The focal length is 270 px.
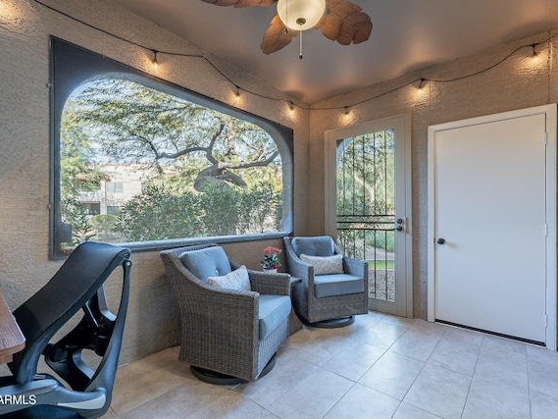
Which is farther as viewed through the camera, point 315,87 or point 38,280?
point 315,87

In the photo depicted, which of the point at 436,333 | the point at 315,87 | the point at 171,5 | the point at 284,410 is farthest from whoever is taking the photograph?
the point at 315,87

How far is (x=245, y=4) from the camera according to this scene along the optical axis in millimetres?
1597

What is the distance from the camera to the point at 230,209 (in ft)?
10.8

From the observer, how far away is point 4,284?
161 cm

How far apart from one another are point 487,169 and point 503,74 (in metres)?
0.91

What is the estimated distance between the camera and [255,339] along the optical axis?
1818 millimetres

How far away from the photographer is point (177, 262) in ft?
6.86

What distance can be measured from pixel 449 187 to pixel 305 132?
198 centimetres

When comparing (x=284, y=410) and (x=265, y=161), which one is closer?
(x=284, y=410)

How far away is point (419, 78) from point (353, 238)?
2028mm

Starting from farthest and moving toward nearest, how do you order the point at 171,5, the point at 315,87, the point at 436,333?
1. the point at 315,87
2. the point at 436,333
3. the point at 171,5

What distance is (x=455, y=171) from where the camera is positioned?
2862mm

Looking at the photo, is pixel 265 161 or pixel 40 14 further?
pixel 265 161

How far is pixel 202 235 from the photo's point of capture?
291cm

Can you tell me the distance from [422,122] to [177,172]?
108 inches

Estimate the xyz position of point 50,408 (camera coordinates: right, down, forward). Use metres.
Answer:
(-0.80, 0.70, 0.95)

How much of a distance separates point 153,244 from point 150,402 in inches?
44.0

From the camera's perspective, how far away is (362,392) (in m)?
1.80

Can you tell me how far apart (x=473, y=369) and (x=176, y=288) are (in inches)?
91.8

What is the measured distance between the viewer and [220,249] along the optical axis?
8.29 feet

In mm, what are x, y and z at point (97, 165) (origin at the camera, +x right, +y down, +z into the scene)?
(-1484, -362, 2229)

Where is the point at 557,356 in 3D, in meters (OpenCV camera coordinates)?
(2.27, 1.20, 2.22)
